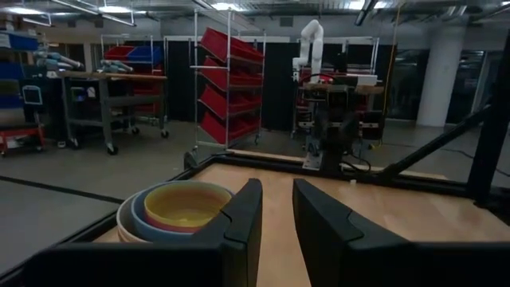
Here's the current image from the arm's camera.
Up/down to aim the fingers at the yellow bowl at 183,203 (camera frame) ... down
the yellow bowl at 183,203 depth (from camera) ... 0.412 meters
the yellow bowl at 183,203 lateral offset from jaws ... left 0.128 meters
